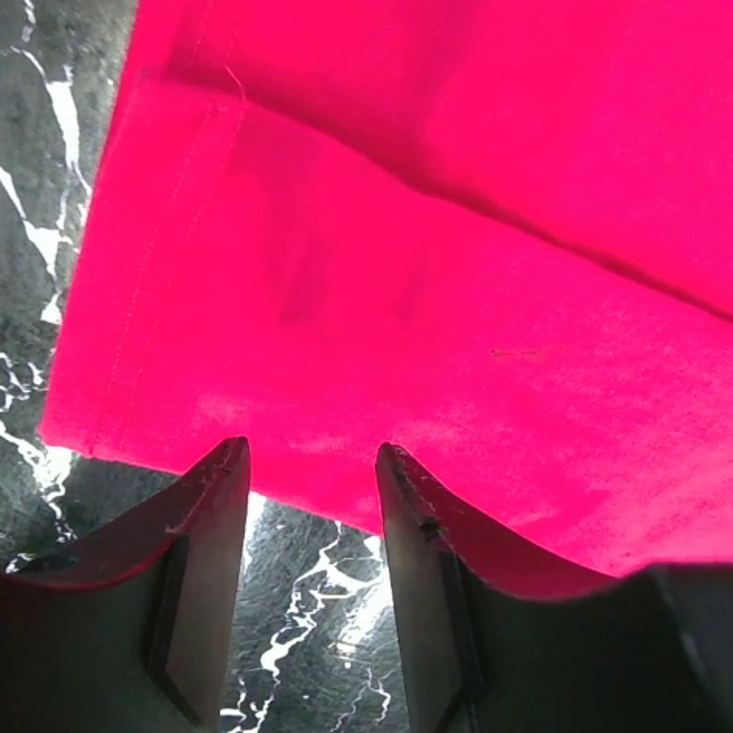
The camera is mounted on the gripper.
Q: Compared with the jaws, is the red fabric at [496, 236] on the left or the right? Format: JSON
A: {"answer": "right"}
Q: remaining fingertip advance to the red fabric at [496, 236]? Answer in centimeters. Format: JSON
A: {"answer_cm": 2.2}
